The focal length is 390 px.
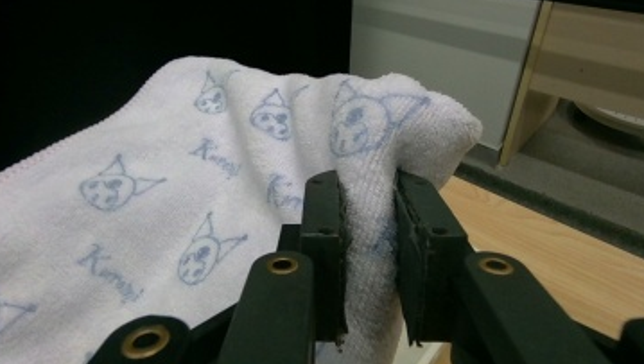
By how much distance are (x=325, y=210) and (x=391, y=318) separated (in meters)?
0.031

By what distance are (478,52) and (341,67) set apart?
478 mm

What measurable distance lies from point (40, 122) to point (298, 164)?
92.2 centimetres

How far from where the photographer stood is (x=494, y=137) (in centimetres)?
142.2

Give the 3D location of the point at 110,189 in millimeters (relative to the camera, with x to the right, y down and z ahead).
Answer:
(-76, 3, 141)

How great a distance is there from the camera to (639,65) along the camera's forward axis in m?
1.055

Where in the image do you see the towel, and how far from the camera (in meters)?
(131, 225), 0.131 meters

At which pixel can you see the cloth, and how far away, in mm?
(368,207), 94 mm

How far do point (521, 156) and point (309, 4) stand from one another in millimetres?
981

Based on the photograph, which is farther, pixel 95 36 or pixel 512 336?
pixel 95 36

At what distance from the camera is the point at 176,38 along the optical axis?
0.979 m

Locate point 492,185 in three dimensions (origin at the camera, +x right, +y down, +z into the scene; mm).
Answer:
(611, 13, 1380)

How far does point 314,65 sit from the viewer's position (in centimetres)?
136.8

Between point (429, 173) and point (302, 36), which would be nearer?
point (429, 173)

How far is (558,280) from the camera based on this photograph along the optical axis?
0.361 metres

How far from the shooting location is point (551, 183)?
1367 mm

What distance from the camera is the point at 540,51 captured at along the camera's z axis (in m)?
1.190

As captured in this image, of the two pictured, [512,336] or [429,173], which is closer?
[512,336]

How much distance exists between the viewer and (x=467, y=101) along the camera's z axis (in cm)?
140.3
